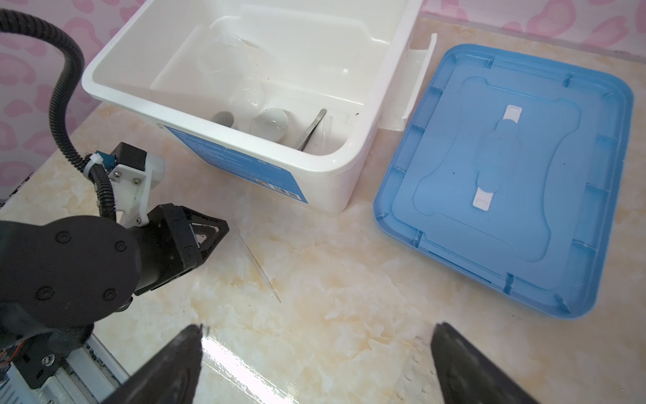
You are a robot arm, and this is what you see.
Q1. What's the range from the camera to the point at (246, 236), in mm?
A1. Around 354 millimetres.

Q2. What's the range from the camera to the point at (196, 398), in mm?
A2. Around 289 millimetres.

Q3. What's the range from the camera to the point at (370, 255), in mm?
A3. Around 321 millimetres.

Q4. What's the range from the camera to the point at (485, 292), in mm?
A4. Around 290 millimetres.

